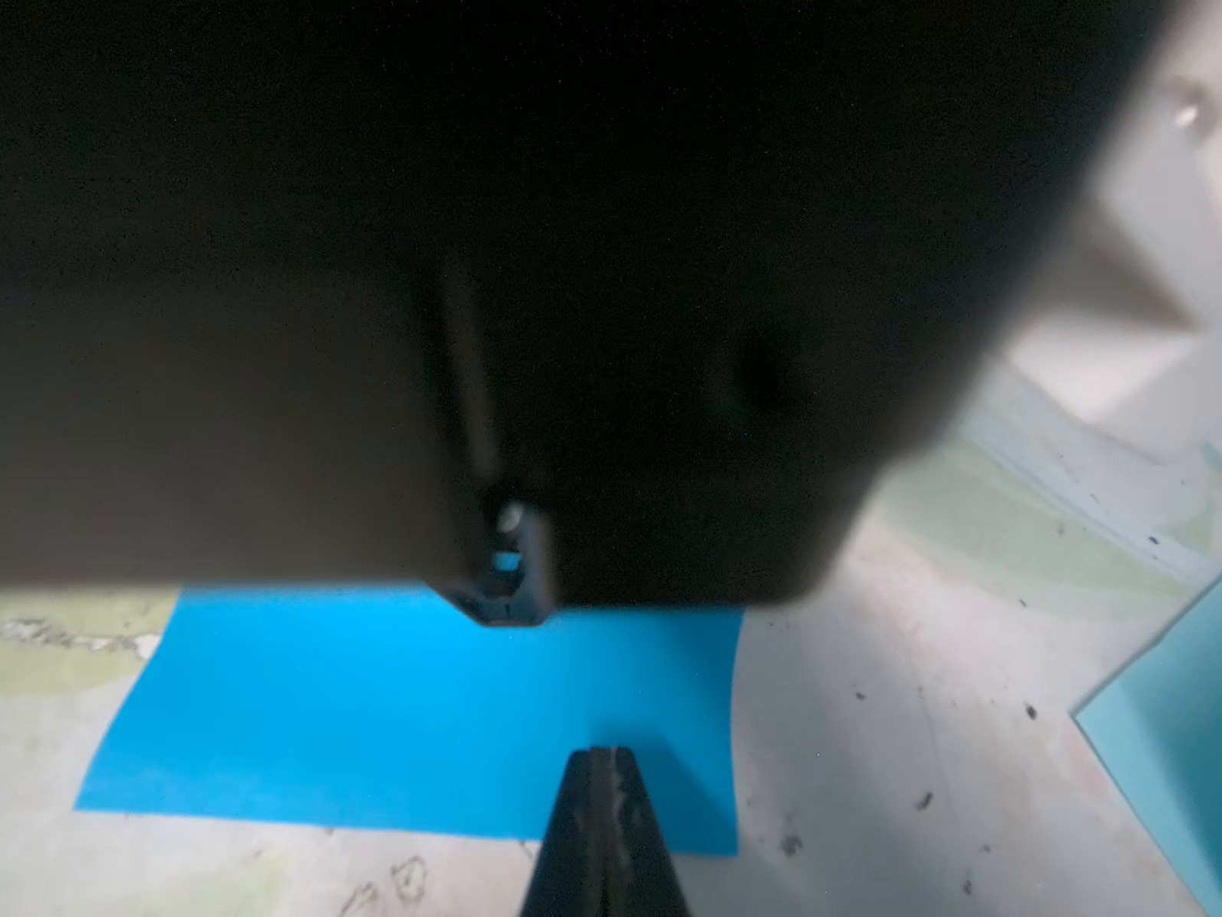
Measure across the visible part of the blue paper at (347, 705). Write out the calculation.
Actual span ≈ 12.0 cm
Endpoints: (132, 690), (730, 732)
Apparent span = √((730 − 132)² + (732 − 690)²) = 599 px
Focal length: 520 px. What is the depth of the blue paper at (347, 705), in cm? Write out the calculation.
Depth = focal length × actual span / apparent span = 520 × 12.0 / 599 = 10.4 cm
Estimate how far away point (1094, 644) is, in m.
0.149
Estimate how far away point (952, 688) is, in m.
0.133
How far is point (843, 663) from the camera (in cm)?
13.0
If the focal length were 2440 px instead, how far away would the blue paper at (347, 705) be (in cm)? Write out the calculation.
Depth = focal length × actual span / apparent span = 2440 × 12.0 / 599 = 48.9 cm
